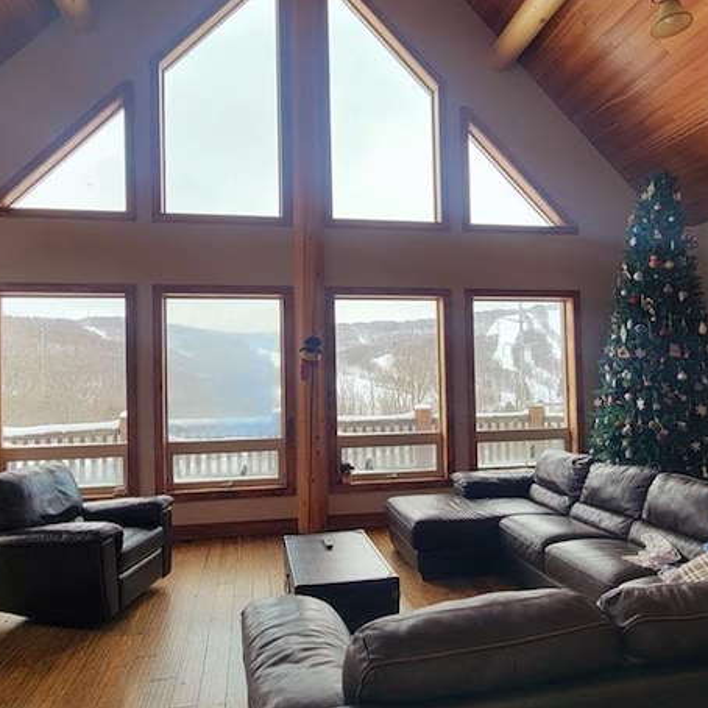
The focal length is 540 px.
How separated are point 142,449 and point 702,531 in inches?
175

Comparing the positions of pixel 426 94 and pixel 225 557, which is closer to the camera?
pixel 225 557

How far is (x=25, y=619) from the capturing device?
332 centimetres

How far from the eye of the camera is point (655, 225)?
5205mm

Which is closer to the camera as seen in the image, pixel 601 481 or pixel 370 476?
pixel 601 481

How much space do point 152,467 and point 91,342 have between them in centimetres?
132

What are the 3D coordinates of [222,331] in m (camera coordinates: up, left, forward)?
(0.22, 1.31, 5.39)

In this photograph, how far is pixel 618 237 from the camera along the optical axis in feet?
19.9

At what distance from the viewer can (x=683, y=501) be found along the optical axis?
320 centimetres

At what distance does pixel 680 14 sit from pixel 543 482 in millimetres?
3287

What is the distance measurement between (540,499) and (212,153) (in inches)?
175

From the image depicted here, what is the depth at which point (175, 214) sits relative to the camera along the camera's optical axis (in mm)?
5282

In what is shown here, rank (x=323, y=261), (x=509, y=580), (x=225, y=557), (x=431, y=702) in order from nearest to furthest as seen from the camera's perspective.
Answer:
(x=431, y=702), (x=509, y=580), (x=225, y=557), (x=323, y=261)

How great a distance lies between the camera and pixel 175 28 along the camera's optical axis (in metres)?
5.42

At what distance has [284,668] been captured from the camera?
1.45 metres

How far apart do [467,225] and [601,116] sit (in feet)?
5.74

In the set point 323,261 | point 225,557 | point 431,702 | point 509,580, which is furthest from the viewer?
point 323,261

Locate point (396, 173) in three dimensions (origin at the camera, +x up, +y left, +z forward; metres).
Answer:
(1.88, -0.45, 5.78)

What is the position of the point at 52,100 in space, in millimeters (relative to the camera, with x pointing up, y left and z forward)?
(2355, 2814, 5128)

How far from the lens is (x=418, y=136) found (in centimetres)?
587

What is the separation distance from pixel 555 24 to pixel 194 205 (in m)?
3.89

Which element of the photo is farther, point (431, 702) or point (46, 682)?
point (46, 682)

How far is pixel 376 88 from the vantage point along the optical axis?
5.80 meters
